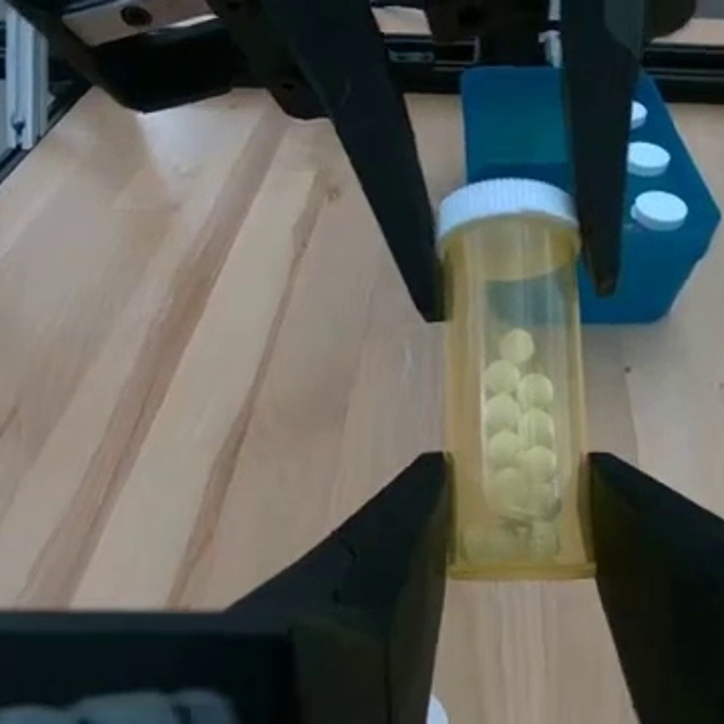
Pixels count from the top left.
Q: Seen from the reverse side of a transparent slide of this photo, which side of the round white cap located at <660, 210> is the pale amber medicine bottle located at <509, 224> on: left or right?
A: Right.
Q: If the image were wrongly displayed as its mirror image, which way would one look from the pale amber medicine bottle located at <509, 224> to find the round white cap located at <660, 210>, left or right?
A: Left.
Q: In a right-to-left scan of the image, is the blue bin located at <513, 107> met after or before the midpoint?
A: Before.
